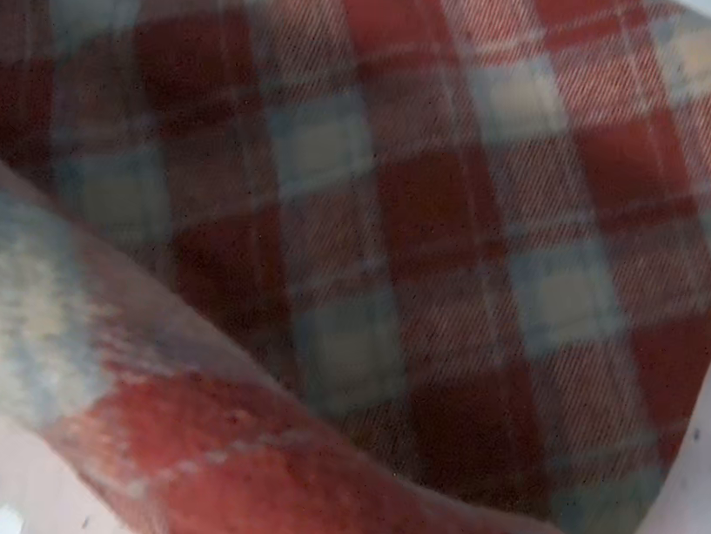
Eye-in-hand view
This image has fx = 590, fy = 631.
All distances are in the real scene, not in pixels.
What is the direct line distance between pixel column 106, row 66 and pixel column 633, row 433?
about 0.294 metres
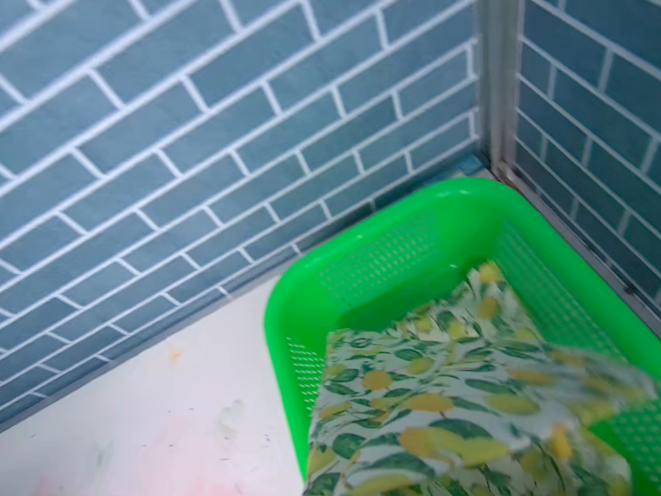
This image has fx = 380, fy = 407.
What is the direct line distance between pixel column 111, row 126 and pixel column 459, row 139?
about 0.414 metres
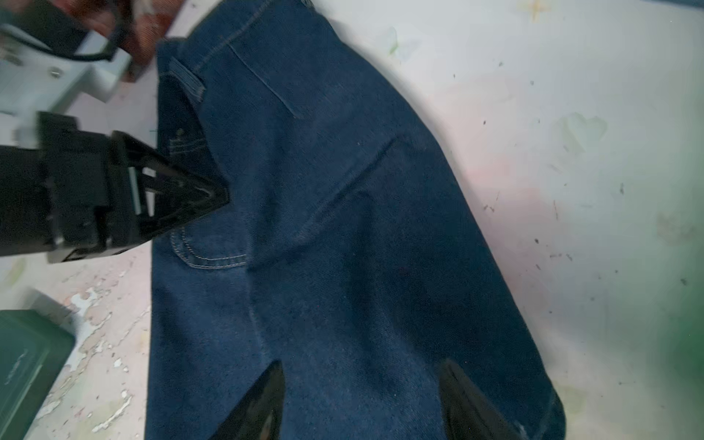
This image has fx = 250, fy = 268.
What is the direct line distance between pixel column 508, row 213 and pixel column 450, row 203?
about 0.061 metres
